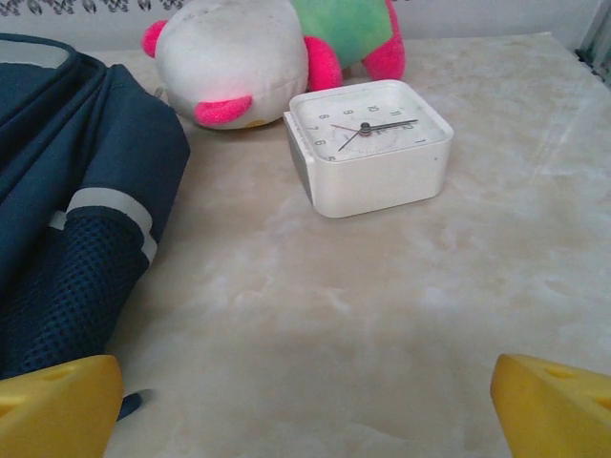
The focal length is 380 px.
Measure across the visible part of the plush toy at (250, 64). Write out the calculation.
True size ~ 19.5 cm
Opposite edges: (157, 64), (404, 64)
Apparent size = 404 - 157 = 247 px
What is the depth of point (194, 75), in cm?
25.0
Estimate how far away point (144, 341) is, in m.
0.181
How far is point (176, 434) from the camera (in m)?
0.152
